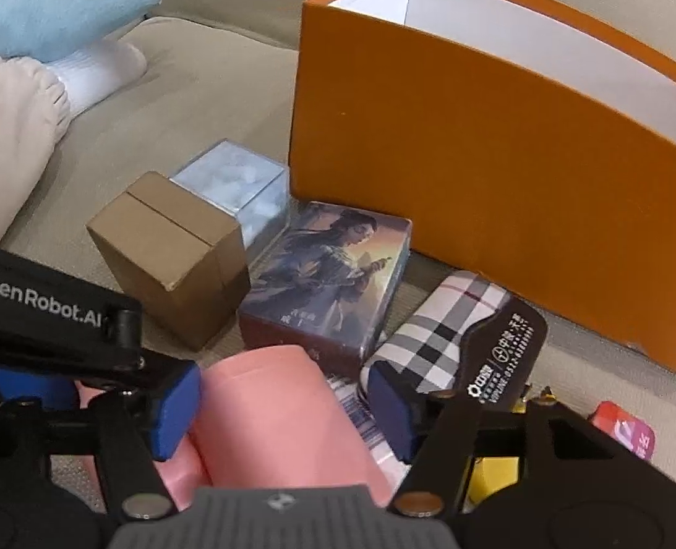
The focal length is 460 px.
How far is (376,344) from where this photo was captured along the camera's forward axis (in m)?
0.211

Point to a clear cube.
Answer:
(236, 182)

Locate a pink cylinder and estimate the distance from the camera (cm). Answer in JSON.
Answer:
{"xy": [274, 400], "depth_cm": 15.2}

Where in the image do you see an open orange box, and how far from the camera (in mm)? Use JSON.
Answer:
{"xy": [508, 191], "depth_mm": 205}

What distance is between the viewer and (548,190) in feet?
0.635

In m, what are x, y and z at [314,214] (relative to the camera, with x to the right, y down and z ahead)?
(-0.012, -0.032, 0.243)

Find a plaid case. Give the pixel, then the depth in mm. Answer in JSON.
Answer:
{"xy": [448, 327], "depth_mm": 198}

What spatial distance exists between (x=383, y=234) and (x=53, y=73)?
284 mm

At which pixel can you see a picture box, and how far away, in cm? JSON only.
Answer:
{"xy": [329, 272], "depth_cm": 21.6}

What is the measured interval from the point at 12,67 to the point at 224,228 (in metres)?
0.229

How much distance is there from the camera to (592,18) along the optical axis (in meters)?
0.284

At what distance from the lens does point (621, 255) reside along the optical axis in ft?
0.638

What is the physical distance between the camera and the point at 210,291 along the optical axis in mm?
207

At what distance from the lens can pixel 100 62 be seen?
35.0cm

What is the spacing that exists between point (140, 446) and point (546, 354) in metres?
0.220

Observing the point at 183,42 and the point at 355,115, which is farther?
the point at 183,42

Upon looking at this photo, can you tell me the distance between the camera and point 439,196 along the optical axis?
0.740 feet

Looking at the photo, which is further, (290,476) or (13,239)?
(13,239)

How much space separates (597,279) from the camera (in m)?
0.211

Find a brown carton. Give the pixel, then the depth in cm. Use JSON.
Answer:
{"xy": [173, 255], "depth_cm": 18.8}

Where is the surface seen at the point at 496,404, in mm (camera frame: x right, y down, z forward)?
(65, 52, 176)

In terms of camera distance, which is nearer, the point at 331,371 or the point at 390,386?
the point at 390,386

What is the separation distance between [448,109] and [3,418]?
0.194 meters
